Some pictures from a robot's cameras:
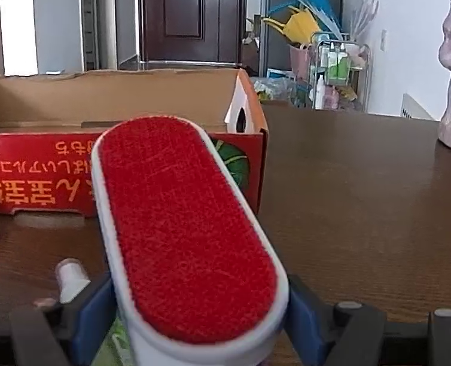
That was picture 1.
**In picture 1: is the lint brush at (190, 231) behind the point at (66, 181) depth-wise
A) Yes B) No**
B

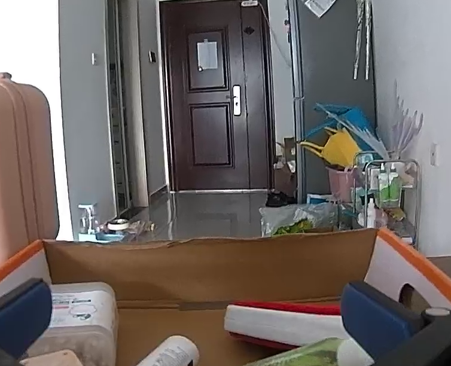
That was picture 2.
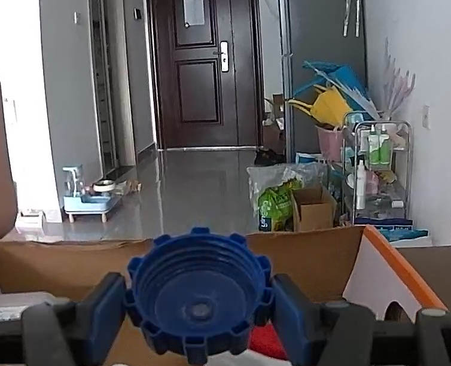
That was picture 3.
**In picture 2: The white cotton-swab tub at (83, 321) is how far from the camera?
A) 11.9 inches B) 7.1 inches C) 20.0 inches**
A

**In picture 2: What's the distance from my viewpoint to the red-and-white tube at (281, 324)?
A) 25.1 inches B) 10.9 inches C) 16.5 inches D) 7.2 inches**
B

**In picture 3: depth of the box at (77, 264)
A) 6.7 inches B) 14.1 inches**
B

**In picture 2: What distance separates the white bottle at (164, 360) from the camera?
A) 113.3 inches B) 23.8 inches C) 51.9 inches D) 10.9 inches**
D

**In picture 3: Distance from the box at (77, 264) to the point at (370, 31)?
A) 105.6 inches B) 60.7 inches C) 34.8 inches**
A

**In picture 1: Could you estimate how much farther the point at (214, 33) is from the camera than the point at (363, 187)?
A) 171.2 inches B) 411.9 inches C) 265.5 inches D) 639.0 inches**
A

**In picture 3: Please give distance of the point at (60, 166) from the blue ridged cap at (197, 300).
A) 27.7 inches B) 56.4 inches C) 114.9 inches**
C

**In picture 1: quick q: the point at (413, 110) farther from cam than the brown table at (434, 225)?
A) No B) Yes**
B

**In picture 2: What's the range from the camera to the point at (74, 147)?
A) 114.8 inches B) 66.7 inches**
A

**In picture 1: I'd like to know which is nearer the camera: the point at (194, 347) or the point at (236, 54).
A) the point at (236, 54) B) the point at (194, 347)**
B

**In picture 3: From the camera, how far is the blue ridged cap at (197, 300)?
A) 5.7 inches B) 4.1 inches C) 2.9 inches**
A

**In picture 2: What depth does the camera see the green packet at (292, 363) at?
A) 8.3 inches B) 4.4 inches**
A

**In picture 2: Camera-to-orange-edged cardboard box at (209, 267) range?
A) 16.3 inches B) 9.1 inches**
A

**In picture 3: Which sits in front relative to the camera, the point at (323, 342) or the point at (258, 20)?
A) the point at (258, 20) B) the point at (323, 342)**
B

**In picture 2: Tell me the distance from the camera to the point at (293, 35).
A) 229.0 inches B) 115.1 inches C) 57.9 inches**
B

